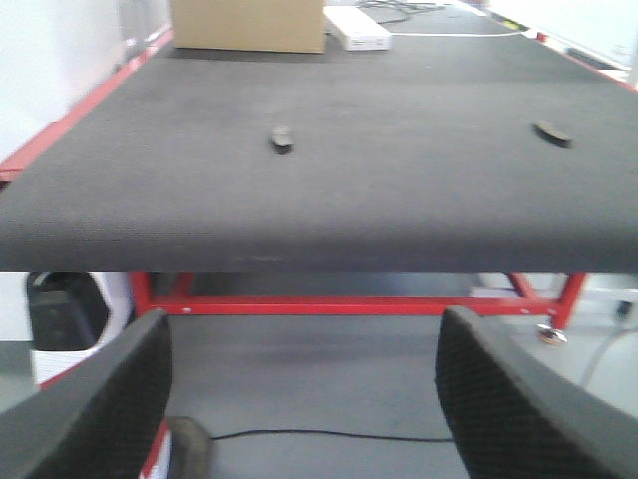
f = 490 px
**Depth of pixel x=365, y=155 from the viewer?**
33.5 inches

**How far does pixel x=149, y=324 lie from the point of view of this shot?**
4.2 inches

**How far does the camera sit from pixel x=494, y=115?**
40.9 inches

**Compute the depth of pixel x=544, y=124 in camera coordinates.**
38.1 inches

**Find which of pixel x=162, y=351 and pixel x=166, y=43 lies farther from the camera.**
pixel x=166, y=43

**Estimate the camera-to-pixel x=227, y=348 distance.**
60.0 inches

